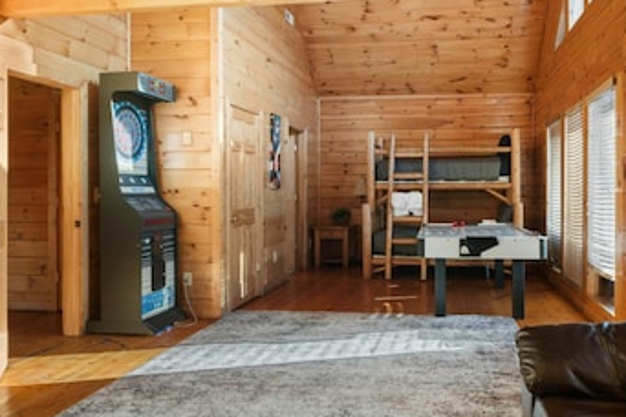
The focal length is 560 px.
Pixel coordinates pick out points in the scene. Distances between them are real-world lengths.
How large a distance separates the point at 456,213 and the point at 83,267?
5.46m

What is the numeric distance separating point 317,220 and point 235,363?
5103 mm

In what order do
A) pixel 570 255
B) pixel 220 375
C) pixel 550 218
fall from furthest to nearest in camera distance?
pixel 550 218 > pixel 570 255 > pixel 220 375

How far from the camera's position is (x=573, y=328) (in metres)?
1.95

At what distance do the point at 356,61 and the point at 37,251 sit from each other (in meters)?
4.76

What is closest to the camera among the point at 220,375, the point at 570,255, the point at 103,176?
the point at 220,375

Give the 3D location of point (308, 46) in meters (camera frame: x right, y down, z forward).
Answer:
(-0.04, -2.32, 7.97)

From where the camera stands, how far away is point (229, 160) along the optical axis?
5431 mm

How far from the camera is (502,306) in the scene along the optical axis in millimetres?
5429

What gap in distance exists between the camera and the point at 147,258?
475cm

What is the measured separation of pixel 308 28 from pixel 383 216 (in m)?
2.80

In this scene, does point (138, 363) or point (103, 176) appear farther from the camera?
point (103, 176)

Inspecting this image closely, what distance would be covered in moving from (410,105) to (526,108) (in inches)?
68.6

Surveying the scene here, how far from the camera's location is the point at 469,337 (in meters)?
4.28

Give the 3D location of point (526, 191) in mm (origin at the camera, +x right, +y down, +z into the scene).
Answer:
(3234, -264, 8164)

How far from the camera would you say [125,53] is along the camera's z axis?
5241 mm

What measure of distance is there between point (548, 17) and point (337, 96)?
3273 millimetres

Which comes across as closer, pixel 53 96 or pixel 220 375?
pixel 220 375

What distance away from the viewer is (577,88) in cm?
545

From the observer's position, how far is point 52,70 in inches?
171

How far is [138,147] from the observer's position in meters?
4.92

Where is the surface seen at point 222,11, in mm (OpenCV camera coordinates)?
(-797, -1776, 5097)

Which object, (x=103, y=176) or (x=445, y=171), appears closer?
(x=103, y=176)
